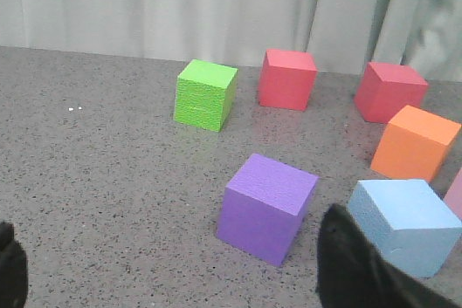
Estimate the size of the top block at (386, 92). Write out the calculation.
Actual size ≈ 7.9 cm
Edges: (361, 83), (419, 105)
Apparent size = √((419 − 361)² + (105 − 83)²) = 62 px
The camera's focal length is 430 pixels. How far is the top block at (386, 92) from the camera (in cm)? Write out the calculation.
Depth = focal length × actual size / apparent size = 430 × 7.9 / 62 = 54.8 cm
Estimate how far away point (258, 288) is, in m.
0.34
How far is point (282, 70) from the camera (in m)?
0.56
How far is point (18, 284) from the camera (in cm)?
9.3
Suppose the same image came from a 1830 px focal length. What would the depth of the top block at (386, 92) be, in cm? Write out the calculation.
Depth = focal length × actual size / apparent size = 1830 × 7.9 / 62 = 233.2 cm
